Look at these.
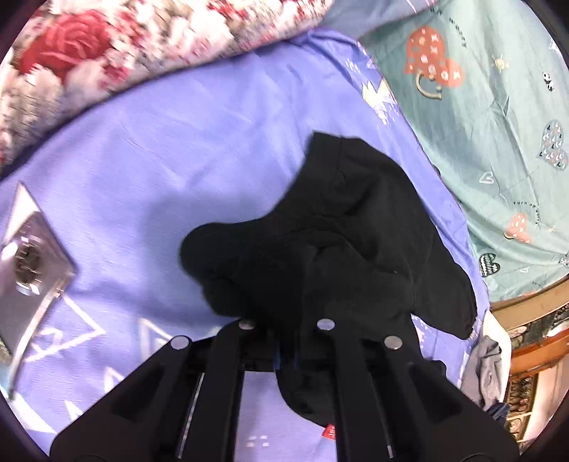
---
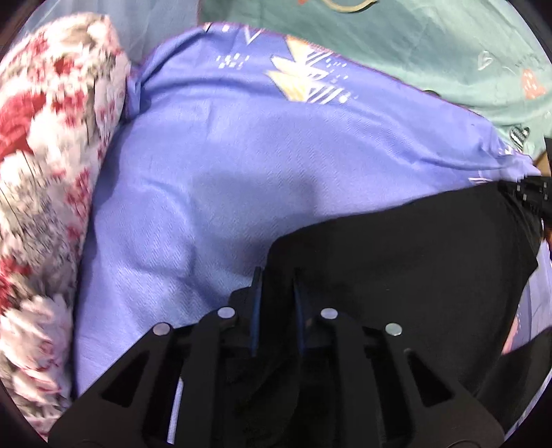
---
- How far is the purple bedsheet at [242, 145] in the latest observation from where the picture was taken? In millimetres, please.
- 166 mm or so.
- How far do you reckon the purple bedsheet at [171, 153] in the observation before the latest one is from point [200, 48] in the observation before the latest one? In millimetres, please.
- I get 130 mm.
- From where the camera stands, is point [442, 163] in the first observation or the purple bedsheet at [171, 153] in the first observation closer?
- The purple bedsheet at [171, 153] in the first observation is closer to the camera.
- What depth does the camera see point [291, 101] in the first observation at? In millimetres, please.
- About 268 mm from the camera.
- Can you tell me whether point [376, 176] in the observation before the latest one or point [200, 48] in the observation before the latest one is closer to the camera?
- Point [200, 48] in the observation before the latest one is closer to the camera.
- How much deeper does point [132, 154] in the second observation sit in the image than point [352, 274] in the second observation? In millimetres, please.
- 34 mm, approximately.
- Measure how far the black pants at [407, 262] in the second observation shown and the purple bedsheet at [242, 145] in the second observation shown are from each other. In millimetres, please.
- roughly 160 mm
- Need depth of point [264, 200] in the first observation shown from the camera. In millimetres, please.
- Estimated at 211 mm.
